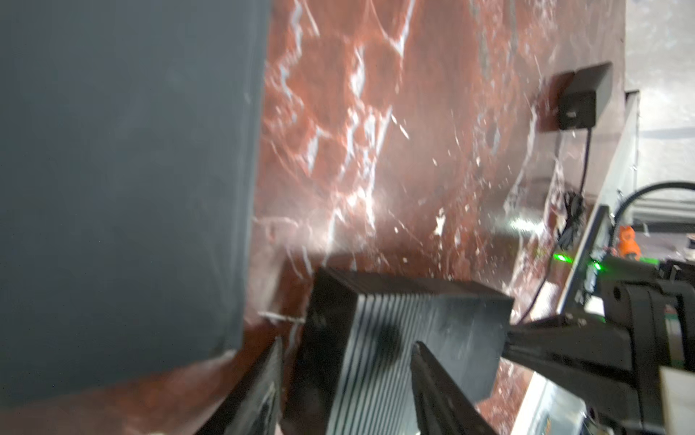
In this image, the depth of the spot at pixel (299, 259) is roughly 0.097 m.
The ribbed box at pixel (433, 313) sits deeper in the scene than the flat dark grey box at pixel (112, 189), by 0.064 m.
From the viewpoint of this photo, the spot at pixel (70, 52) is 0.039 m away.
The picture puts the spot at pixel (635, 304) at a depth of 0.142 m.
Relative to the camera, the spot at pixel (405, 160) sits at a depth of 0.123 m.
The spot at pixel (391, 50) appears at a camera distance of 0.108 m.
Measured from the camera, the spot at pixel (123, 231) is 0.046 m away.
